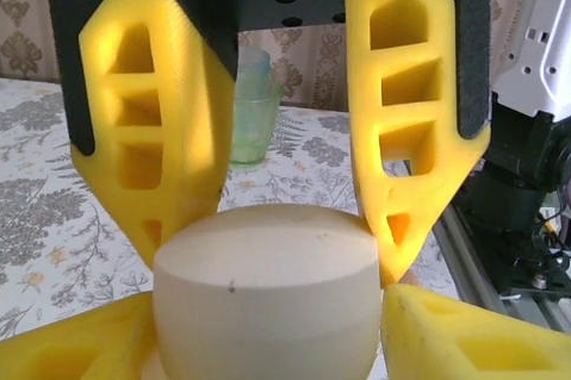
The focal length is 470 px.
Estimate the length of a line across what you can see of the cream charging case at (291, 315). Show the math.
True size ≈ 3.8 cm
Edges: (155, 315), (379, 315)
Size in pixels = 379 - 155 = 224 px
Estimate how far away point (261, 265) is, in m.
0.073
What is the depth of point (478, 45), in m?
0.082
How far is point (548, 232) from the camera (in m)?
0.475
